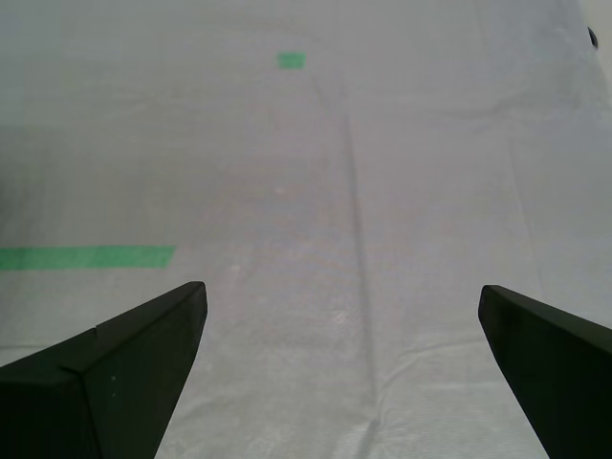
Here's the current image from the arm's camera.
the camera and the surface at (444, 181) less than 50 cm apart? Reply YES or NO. YES
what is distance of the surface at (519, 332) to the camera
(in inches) 3.5
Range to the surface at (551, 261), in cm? 33.7
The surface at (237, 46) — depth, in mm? 383
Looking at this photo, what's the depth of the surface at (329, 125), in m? 0.364
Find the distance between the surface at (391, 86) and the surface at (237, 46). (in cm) 16.7
